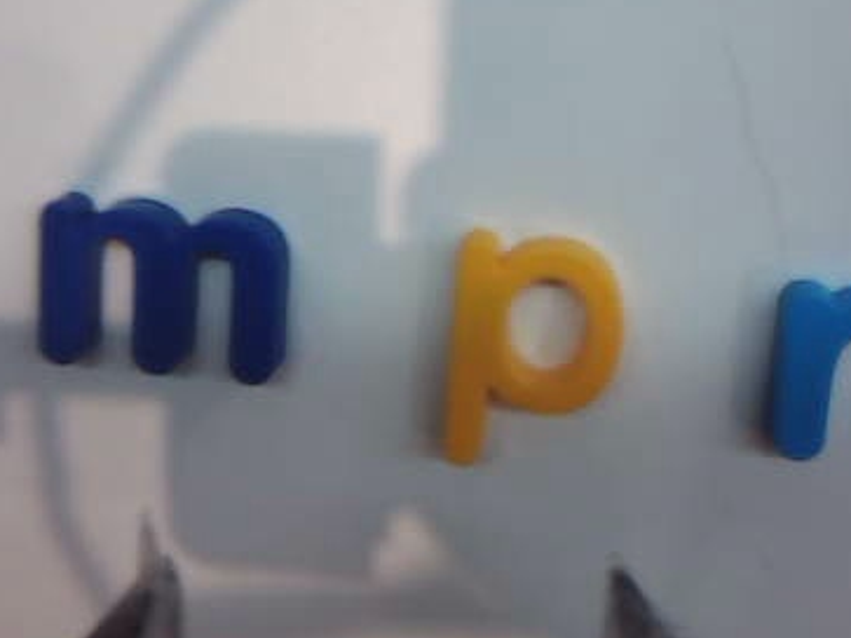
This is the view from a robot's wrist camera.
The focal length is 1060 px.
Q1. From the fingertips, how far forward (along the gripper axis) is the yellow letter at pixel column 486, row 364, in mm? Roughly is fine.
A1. ~46 mm

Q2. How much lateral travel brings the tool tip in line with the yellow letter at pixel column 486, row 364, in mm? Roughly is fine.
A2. 8 mm right

